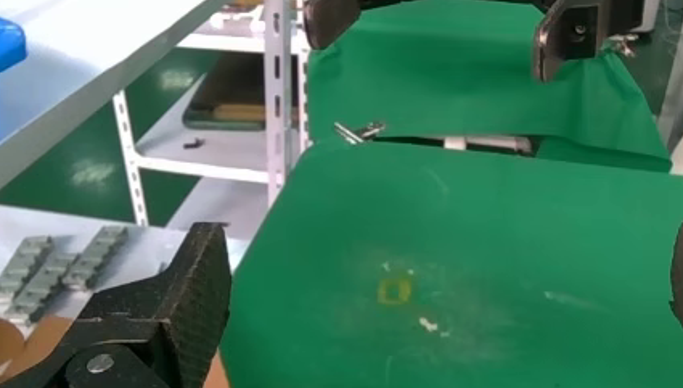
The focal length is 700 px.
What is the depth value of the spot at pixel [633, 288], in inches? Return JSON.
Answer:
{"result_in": 26.5}
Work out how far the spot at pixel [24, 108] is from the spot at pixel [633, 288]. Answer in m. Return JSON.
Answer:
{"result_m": 0.558}
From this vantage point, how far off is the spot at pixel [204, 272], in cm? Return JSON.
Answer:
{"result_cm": 14.1}
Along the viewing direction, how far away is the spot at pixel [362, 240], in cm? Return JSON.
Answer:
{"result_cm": 73.9}
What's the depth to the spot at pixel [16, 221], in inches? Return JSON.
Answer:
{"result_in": 38.6}
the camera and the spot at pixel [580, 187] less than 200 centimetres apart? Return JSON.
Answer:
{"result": true}
